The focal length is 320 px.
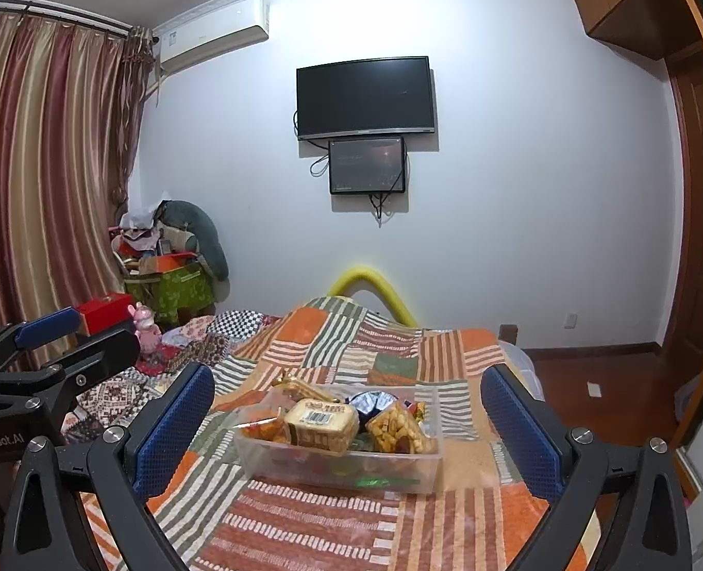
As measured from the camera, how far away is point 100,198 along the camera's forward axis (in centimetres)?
152.2

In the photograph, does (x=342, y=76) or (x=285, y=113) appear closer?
(x=342, y=76)

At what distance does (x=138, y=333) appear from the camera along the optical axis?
1047 mm

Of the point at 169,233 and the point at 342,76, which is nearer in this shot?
the point at 342,76

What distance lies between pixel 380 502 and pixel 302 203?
1.61m

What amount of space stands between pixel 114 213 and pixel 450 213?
2177mm

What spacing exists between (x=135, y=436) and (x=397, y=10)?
6.667 feet

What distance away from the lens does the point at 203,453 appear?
406 mm

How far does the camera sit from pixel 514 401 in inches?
3.42

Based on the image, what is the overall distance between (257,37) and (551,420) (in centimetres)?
218.4

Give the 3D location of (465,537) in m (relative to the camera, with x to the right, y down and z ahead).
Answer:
(0.125, 0.275, 0.250)

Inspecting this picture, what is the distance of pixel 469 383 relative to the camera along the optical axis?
676 mm

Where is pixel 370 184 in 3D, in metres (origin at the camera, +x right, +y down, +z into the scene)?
(0.095, -0.507, 1.552)

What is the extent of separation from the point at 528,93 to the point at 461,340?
1424mm

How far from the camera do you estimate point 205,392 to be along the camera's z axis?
0.10 m

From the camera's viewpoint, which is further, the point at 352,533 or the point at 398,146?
the point at 398,146

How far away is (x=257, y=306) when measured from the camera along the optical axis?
1.97m

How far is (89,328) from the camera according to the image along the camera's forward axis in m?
0.89

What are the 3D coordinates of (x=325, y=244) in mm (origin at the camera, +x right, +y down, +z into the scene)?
(-142, -231, 1765)

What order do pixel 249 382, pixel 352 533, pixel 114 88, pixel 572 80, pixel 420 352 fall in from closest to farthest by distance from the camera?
pixel 352 533 → pixel 249 382 → pixel 420 352 → pixel 572 80 → pixel 114 88

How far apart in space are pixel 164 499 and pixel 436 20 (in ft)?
7.00

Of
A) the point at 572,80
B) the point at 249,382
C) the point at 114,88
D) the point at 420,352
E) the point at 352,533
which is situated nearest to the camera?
the point at 352,533

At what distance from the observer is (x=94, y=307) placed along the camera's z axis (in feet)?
3.10
